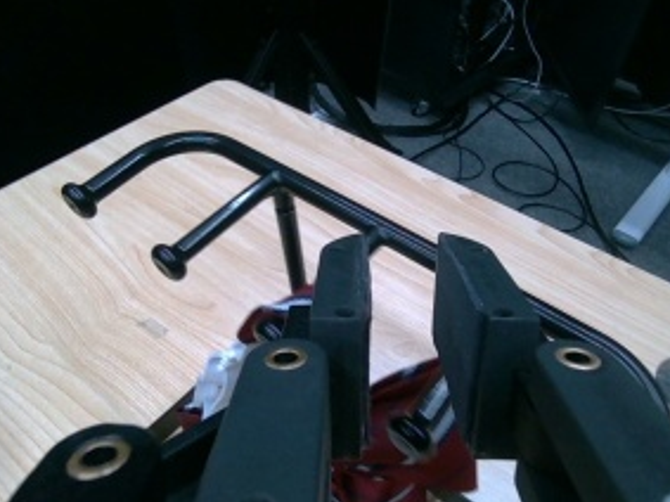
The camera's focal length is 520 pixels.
which is deeper the point at (609, 197) or the point at (285, 155)
Answer: point at (609, 197)
does the point at (420, 498) sit closer to the lens than the point at (379, 143) does
Answer: yes
For this image, is the point at (316, 72) less than 2.9m away from the camera?
Answer: yes
i need the depth for the point at (484, 327)
(Unit: meters)
Answer: 0.074
Based on this photo, what's the distance between the point at (316, 72) and the point at (285, 155), in meters?
Answer: 1.062
